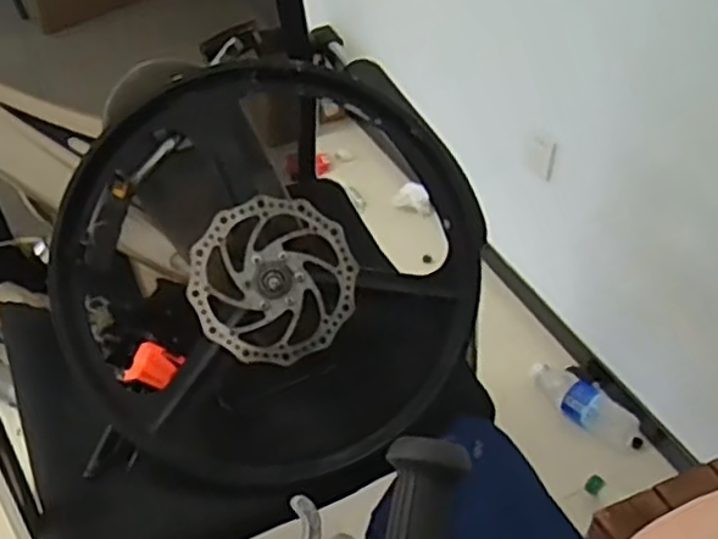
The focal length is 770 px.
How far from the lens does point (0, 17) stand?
255.7 cm

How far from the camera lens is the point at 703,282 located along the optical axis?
1.091 metres

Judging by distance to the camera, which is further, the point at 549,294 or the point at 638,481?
the point at 549,294

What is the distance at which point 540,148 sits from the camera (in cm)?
138.1

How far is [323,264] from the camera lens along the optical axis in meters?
0.708

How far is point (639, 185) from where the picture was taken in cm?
116.4

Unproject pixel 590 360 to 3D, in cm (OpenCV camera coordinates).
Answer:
(43.2, 17.0, 143.6)

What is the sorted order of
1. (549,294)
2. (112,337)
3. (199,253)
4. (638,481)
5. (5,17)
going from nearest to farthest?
(199,253)
(112,337)
(638,481)
(549,294)
(5,17)

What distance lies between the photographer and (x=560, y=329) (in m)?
1.496

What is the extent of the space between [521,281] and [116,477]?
991 mm

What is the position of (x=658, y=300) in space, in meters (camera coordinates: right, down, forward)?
(0.474, 0.049, 1.217)

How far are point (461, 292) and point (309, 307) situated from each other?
163 millimetres

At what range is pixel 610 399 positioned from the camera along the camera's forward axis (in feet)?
4.308

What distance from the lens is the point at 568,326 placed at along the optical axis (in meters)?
1.471

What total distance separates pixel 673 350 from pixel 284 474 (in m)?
0.753

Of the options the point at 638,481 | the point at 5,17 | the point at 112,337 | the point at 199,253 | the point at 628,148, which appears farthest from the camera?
the point at 5,17

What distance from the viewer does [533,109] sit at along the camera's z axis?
4.461ft

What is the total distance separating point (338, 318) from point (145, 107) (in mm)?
273

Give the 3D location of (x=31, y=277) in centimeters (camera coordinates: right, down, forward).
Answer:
(-35.3, 0.9, 82.7)

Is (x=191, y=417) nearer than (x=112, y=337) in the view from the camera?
Yes

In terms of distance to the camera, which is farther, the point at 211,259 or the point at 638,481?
the point at 638,481

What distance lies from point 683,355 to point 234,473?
2.548ft

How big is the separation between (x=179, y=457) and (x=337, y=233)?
270 mm
